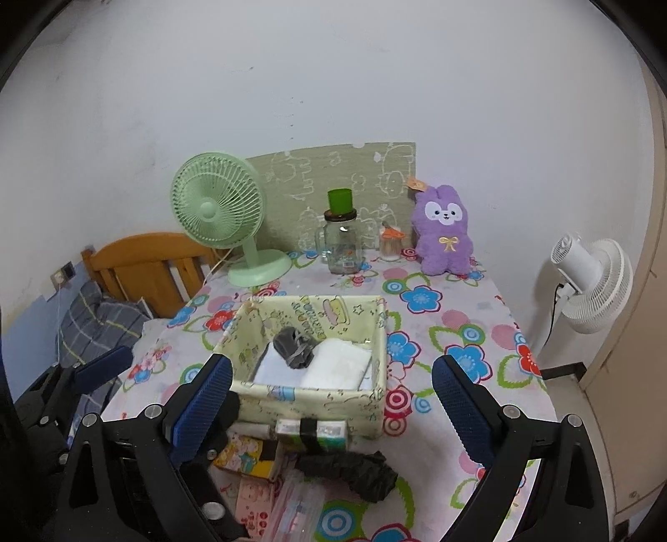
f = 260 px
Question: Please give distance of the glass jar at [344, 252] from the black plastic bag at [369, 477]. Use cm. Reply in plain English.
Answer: Estimated: 44.0 cm.

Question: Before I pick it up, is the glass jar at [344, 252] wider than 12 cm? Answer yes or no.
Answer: no

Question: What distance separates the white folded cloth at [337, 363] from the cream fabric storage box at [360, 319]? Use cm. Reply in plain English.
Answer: About 7.1 cm, straight-line.

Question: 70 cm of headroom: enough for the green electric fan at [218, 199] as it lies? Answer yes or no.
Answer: yes

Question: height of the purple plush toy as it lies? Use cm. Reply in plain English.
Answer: I'd say 15.7 cm.

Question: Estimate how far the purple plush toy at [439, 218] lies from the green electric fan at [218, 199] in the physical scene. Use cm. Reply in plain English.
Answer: I'd say 46.4 cm.

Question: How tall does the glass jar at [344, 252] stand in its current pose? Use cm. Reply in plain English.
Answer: I'd say 12.3 cm.

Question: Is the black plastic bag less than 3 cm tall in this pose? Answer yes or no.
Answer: no

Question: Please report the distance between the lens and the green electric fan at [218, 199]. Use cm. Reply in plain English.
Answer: Roughly 43.8 cm.

